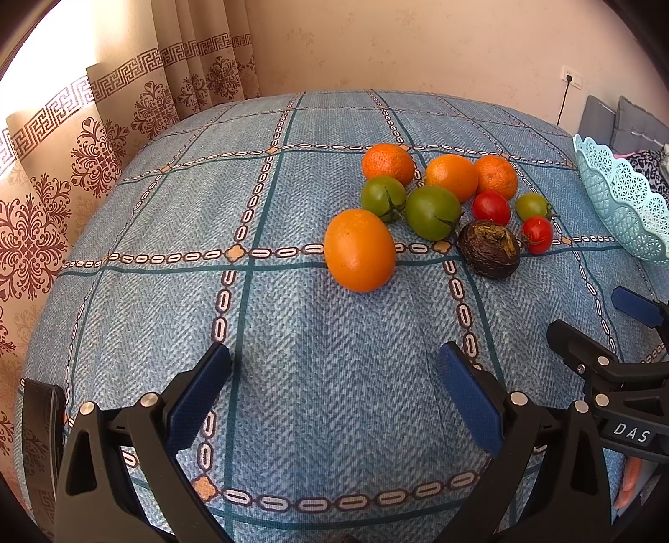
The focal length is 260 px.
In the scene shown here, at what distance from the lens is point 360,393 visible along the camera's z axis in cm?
10.4

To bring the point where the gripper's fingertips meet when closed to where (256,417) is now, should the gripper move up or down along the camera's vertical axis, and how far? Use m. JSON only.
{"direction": "down", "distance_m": 0.028}

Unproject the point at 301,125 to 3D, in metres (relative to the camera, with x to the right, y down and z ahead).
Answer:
(-0.034, -0.169, 0.257)

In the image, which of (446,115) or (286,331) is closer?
(286,331)

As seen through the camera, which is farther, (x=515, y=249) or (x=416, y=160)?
(x=416, y=160)

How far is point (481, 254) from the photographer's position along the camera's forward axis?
128 millimetres

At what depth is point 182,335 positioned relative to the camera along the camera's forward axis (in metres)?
0.120

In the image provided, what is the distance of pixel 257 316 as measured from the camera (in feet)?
0.418

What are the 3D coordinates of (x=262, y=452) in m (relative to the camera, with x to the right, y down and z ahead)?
(-0.029, 0.075, 0.087)

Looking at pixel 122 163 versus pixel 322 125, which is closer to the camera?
pixel 322 125

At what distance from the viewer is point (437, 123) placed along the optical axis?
27.1cm

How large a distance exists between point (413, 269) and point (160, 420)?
0.141 m

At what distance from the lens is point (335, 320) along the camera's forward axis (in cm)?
12.6

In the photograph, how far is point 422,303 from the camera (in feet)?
0.427

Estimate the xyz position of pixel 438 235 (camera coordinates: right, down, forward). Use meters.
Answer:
(0.064, -0.023, 0.143)

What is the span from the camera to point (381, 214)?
0.155 m

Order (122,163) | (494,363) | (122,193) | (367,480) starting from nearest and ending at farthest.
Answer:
(367,480)
(494,363)
(122,193)
(122,163)

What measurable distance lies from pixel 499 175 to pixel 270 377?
20.3 centimetres

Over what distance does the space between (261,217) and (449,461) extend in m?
0.179

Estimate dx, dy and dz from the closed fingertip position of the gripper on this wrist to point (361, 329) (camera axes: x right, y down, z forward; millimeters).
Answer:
(15, -8, -7)

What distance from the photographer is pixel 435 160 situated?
0.539 ft

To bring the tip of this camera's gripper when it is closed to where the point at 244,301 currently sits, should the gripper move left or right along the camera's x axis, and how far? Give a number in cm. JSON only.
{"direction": "left", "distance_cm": 4.6}

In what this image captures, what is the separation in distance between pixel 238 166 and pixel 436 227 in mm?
181

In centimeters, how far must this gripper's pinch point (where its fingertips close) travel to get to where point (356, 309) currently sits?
2.1

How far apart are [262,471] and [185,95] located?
674 mm

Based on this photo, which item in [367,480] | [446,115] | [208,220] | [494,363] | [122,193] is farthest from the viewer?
[446,115]

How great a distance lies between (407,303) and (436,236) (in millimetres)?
47
